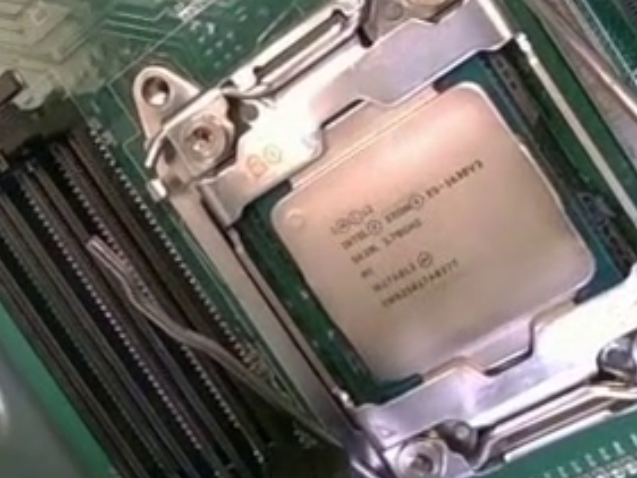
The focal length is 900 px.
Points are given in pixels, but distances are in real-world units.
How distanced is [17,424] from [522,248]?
4.29 inches

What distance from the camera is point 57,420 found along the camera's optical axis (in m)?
0.187

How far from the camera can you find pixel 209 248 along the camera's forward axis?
166mm

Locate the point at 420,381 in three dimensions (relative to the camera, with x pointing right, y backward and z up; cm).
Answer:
(1.8, -15.9, -2.5)

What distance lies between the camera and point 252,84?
0.153 metres

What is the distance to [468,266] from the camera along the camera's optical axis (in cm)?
15.1

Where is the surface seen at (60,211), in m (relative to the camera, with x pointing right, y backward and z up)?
(-0.051, -0.172, 0.005)

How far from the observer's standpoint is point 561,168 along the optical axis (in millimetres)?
146

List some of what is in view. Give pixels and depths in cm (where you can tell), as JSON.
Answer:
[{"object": "socket", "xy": [456, 218], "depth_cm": 14.9}, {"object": "metal retention bracket", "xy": [193, 141], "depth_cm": 15.8}, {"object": "thin grey wire", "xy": [175, 331]}]

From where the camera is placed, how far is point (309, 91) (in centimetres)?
15.0

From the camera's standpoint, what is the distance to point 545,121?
0.477 ft

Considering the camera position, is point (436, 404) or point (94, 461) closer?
point (436, 404)

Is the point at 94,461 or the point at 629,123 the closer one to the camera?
the point at 629,123

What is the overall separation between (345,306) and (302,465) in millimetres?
28

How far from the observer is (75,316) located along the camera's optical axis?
0.582ft

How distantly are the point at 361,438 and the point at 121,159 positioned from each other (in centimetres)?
7.0

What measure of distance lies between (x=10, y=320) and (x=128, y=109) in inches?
2.09

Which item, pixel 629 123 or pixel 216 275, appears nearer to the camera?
pixel 629 123
